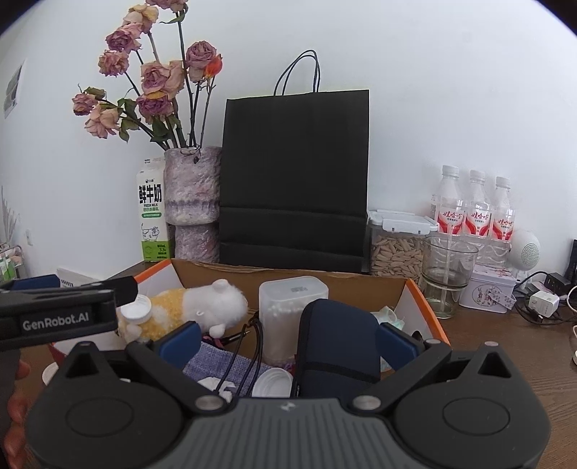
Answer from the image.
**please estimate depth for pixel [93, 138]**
Depth: 63.1 cm.

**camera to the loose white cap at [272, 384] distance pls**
Approximately 19.3 cm.

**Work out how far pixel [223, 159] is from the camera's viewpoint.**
Its depth is about 43.6 cm.

